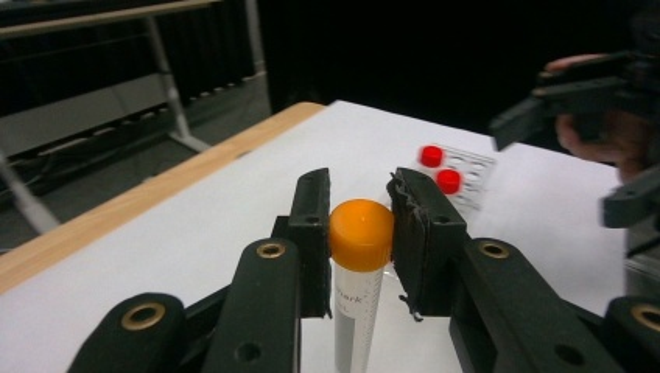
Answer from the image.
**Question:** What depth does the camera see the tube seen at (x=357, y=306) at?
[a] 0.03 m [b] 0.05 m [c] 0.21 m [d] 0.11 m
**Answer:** d

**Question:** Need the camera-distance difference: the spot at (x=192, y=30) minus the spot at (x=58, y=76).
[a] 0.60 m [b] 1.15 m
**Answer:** a

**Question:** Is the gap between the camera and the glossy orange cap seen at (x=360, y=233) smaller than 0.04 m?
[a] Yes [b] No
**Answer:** b

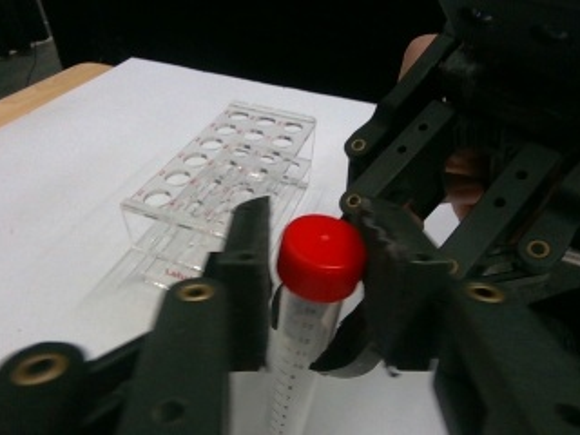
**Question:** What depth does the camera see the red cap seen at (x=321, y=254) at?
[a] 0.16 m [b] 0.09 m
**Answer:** b

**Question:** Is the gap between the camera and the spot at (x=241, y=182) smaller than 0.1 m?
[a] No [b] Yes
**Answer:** a

